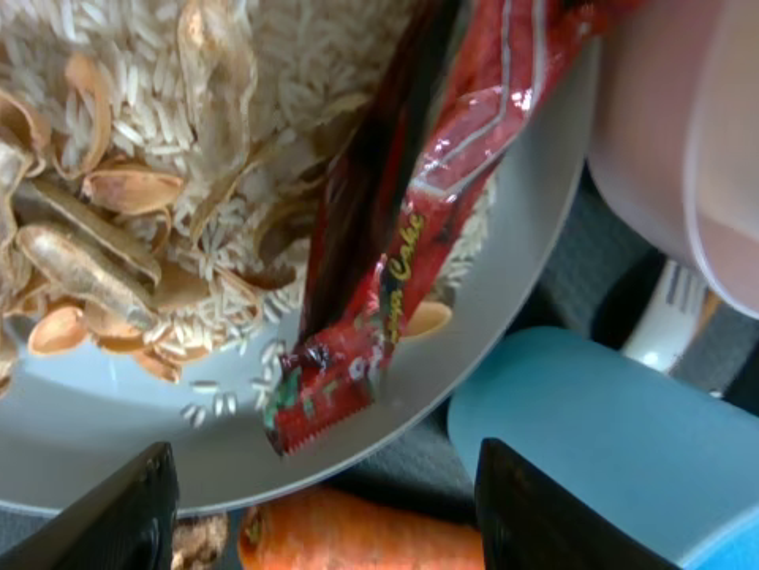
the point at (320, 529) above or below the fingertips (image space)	below
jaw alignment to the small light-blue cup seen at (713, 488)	7.4 centimetres right and 0.5 centimetres down
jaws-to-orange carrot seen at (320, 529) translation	0.2 centimetres left, 5.4 centimetres down and 3.0 centimetres forward
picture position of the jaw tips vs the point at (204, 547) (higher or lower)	higher
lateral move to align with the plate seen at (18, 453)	7.5 centimetres left
